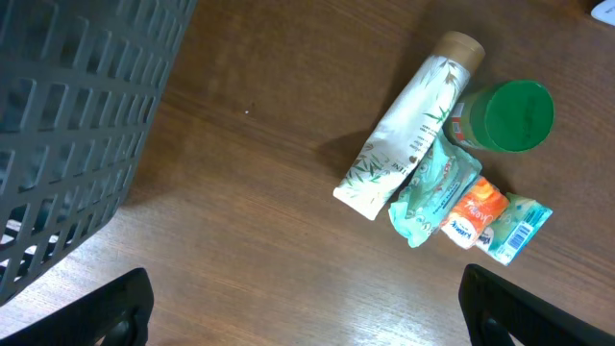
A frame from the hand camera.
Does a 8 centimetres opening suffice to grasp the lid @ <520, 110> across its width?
Yes.
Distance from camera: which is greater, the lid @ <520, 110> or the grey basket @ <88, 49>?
lid
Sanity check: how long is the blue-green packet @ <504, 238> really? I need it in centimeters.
7.4
